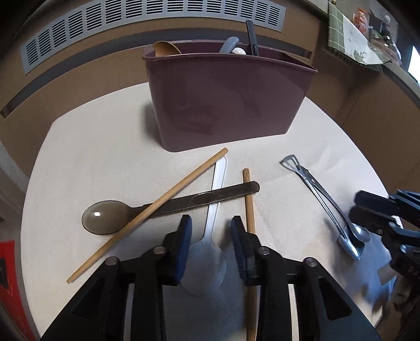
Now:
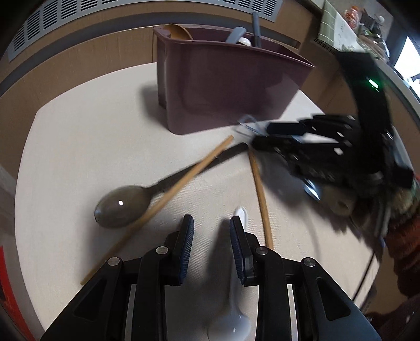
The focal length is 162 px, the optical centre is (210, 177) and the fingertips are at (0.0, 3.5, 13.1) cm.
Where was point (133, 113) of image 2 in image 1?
[132, 130]
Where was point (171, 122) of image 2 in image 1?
[163, 139]
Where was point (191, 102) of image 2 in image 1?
[181, 119]
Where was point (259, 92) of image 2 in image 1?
[258, 103]
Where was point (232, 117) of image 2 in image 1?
[229, 133]
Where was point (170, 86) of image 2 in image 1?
[157, 103]
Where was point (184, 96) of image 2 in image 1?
[173, 113]
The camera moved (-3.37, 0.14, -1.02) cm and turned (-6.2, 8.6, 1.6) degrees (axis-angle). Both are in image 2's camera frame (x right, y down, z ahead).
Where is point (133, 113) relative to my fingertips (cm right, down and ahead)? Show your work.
Match in image 1: (132, 130)
Lens distortion: large, but it mostly cancels out here
Without the rotation = (132, 130) rotated by (6.2, -8.6, -1.6) degrees = (94, 108)
Disparity in x = 94 - 133 = -39 px
Pixels from centre = 94 - 210 = -116 px
Depth = (focal length * move right - pixels from centre * move ahead) / disparity = (162 * (-3.37) - (-116) * (-1.02)) / (-39) = (-545.94 - 118.32) / (-39) = -664.26 / (-39) = 17.0 cm
Right of the camera ~ -9.4 cm
Down from the camera ~ -7.7 cm
From the fingertips = (right, down, depth) - fingertips = (-9.4, -7.7, 17.0) - (0.0, 3.5, 13.1) = (-9.4, -11.2, 3.9) cm
Between the fingers? no
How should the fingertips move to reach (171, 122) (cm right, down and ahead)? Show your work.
Match in image 1: (163, 139)
Lens distortion: small
Without the rotation = (163, 139) rotated by (6.2, -8.6, -1.6) degrees = (132, 119)
Disparity in x = 132 - 171 = -39 px
Pixels from centre = 132 - 210 = -78 px
Depth = (focal length * move right - pixels from centre * move ahead) / disparity = (162 * (-3.37) - (-78) * (-1.02)) / (-39) = (-545.94 - 79.56) / (-39) = -625.5 / (-39) = 16.0 cm
Right of the camera ~ -4.1 cm
Down from the camera ~ -5.8 cm
From the fingertips = (right, down, depth) - fingertips = (-4.1, -5.8, 16.0) - (0.0, 3.5, 13.1) = (-4.1, -9.3, 2.9) cm
Between the fingers? no
